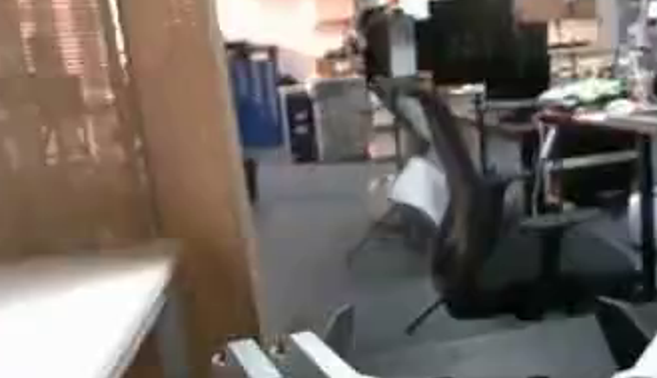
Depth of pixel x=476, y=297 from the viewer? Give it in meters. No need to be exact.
From the lens, pixel x=476, y=297 is about 1.8 m away.

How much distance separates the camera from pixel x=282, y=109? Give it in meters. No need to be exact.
From the lens, pixel x=282, y=109 is about 6.5 m away.

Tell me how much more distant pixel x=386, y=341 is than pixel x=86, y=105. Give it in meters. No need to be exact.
Pixel x=386, y=341 sits deeper in the scene than pixel x=86, y=105, by 1.3 m.

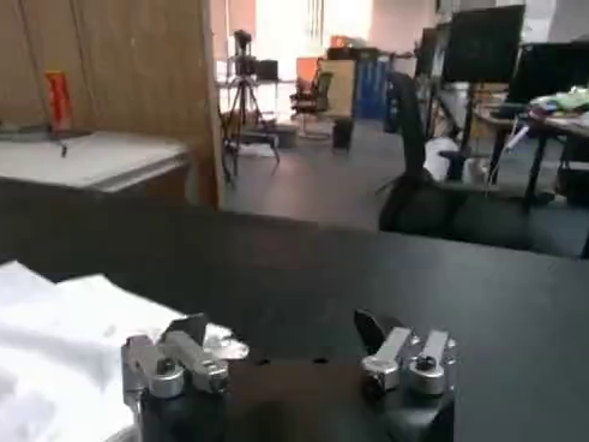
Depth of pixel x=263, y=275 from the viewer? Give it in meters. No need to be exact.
From the lens, pixel x=263, y=275 is about 0.4 m away.

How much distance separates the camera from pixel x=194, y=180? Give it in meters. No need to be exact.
From the lens, pixel x=194, y=180 is about 1.3 m away.

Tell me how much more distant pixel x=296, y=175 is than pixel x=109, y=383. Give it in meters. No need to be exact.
Pixel x=296, y=175 sits deeper in the scene than pixel x=109, y=383, by 3.8 m.

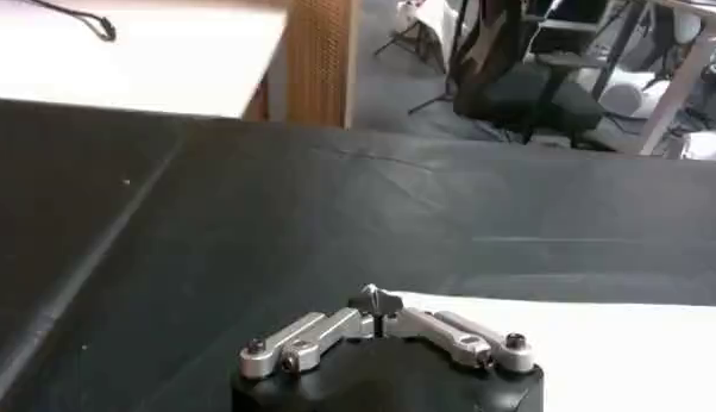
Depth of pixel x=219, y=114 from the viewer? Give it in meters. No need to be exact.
From the lens, pixel x=219, y=114 is about 0.4 m away.

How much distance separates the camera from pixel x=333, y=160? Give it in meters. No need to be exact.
From the lens, pixel x=333, y=160 is about 0.4 m away.

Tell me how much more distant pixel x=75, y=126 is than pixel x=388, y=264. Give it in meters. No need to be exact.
Pixel x=75, y=126 sits deeper in the scene than pixel x=388, y=264, by 0.1 m.

